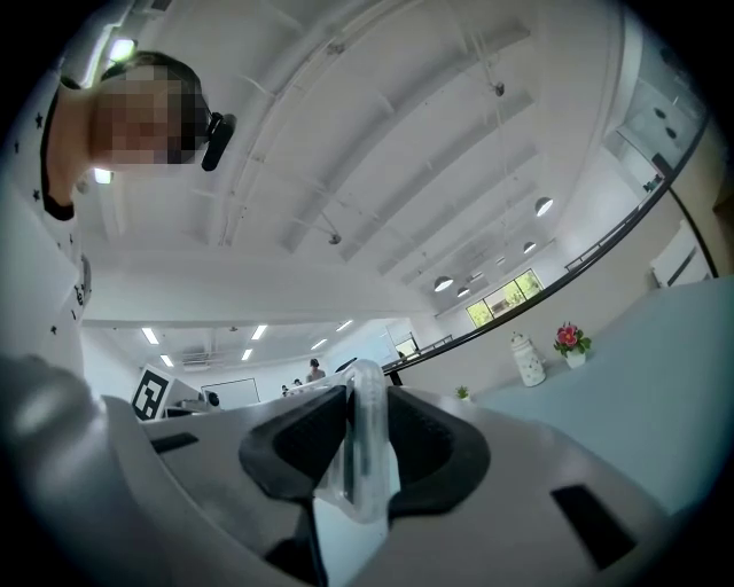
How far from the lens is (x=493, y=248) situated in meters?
5.332

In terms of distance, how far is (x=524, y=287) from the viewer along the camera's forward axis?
4.899 meters

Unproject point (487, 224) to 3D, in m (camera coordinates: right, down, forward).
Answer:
(3.597, -2.225, 4.301)

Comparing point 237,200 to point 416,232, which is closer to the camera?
point 237,200

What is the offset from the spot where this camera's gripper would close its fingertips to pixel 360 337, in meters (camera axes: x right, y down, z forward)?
(-0.232, 1.391, 6.187)

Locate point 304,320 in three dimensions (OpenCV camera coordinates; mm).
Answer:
(-1035, 360, 2750)

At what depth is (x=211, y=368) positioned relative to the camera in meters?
4.208

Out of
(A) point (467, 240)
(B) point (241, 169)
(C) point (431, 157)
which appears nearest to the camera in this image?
(B) point (241, 169)

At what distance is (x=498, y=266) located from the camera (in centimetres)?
529.1

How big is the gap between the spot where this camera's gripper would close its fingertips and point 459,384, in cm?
79.8

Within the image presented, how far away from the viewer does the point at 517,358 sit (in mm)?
454

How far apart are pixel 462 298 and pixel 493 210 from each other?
3.251 m

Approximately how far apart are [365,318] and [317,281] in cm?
141.8

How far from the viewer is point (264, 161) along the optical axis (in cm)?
144.7

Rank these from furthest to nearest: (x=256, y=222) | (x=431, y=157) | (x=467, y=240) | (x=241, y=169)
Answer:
(x=467, y=240), (x=431, y=157), (x=256, y=222), (x=241, y=169)

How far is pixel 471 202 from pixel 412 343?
4375 millimetres

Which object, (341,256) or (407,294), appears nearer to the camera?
(341,256)

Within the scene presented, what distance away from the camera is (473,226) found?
4.518 meters

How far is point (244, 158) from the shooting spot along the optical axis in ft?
4.302

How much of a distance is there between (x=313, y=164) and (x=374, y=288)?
3.180 metres

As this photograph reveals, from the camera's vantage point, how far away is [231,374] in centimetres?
453.2

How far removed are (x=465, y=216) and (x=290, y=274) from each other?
14.654ft

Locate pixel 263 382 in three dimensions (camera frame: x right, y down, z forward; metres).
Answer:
(-3.522, 2.838, 5.014)

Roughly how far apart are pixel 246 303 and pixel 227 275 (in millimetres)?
496

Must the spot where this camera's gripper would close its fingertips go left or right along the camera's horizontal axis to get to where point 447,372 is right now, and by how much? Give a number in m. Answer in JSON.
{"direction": "right", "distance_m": 0.384}

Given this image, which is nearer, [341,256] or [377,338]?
[341,256]

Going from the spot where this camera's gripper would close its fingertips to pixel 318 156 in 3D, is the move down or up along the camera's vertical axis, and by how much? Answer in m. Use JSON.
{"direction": "up", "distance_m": 1.942}
